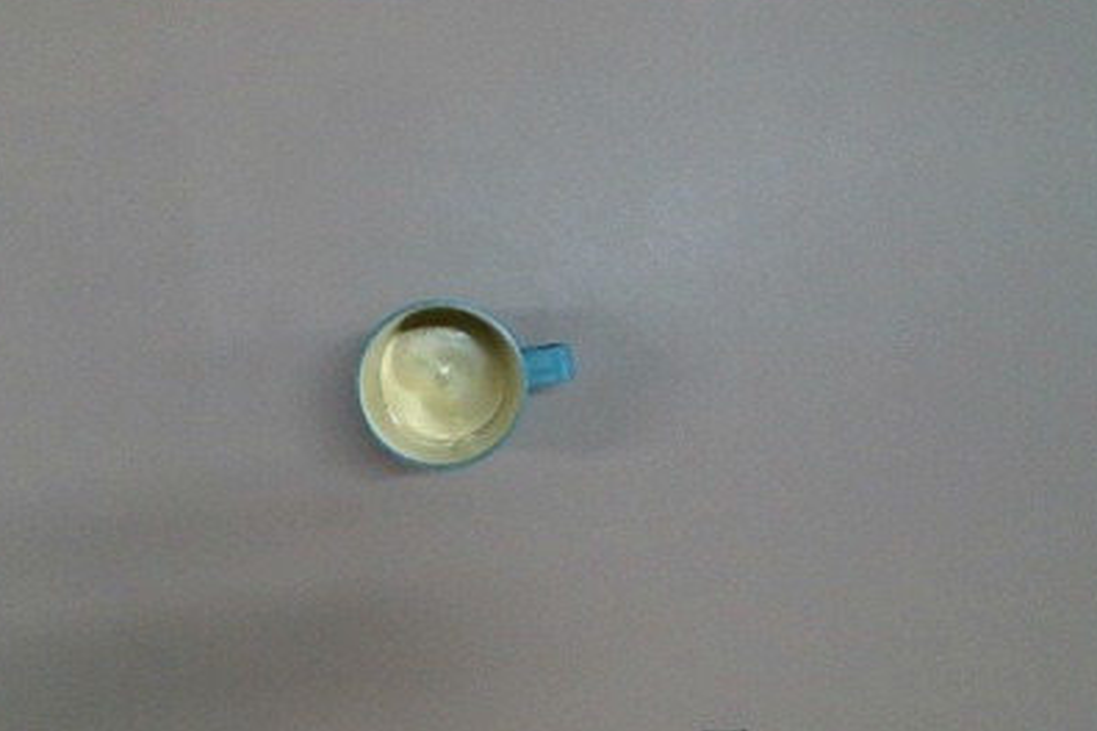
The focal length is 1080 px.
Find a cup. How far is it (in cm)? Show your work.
Pixel: (444, 383)
Endpoints: (365, 354), (518, 417)
Span in the image = sqrt((518 - 365)^2 + (417 - 354)^2) = 165 px
Physical span: about 8.8 cm
Depth = focal length * physical span / span in the image = 1080 * 8.8 / 165 = 57.6 cm
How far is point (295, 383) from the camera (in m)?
0.611
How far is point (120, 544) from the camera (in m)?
0.614
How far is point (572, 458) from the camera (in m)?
0.611
